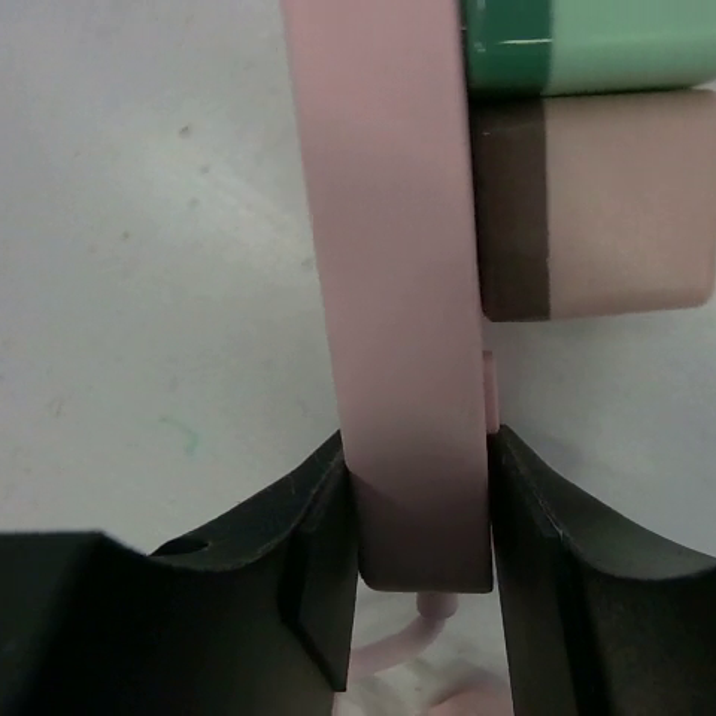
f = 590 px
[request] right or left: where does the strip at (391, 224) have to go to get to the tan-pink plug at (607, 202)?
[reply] right
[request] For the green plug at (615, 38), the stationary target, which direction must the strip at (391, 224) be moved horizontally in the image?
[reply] right
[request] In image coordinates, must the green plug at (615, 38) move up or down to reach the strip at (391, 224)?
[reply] down
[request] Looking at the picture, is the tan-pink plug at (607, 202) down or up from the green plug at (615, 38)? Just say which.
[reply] down
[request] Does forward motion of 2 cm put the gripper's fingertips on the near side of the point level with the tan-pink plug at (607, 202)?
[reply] no
